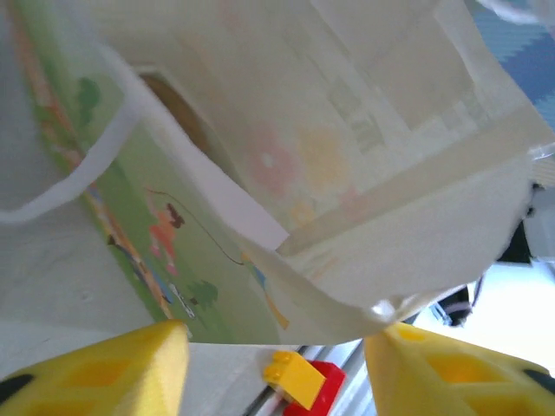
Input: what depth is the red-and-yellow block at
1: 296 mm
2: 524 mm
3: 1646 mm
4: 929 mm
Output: 1
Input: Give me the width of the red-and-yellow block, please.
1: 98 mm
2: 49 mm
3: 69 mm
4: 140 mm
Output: 2
